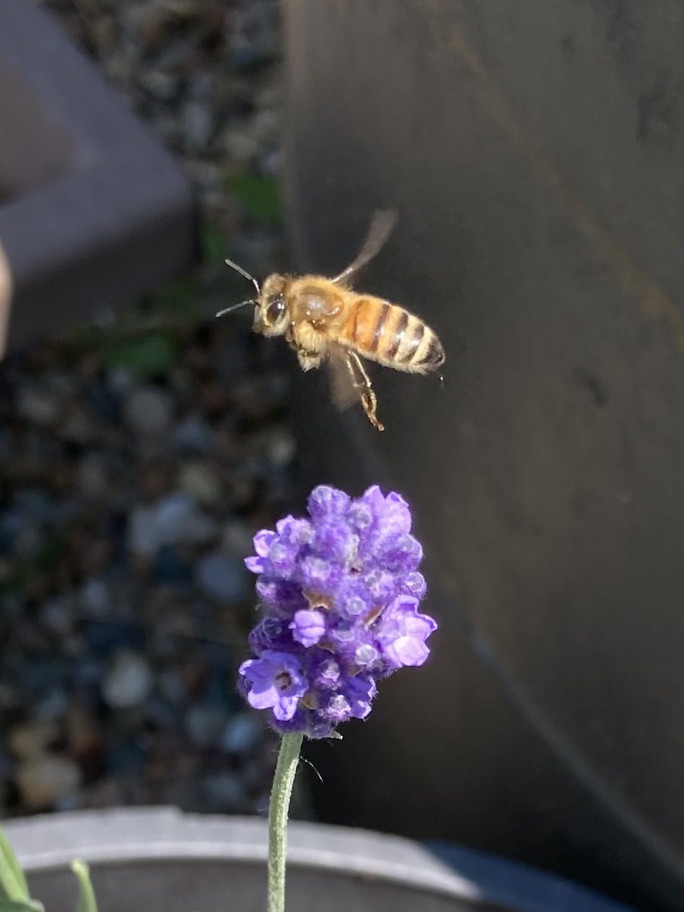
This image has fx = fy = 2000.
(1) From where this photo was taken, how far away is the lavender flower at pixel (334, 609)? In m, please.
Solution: 0.185
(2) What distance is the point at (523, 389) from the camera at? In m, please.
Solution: 0.251
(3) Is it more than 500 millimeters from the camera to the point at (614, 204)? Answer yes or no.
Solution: No
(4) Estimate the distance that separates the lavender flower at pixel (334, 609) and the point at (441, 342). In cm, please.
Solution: 8.2
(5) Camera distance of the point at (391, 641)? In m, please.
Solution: 0.187
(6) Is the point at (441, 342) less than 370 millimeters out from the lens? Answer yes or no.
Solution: Yes
